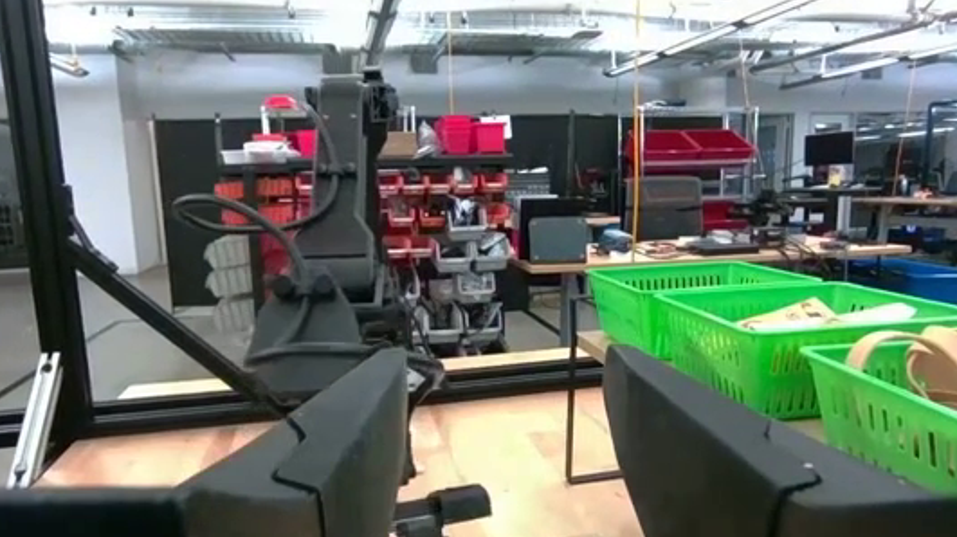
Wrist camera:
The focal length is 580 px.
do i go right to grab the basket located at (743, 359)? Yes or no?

yes

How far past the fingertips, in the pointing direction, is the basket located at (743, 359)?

19.1 centimetres

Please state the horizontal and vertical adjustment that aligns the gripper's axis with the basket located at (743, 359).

15.3 centimetres right; 10.6 centimetres down

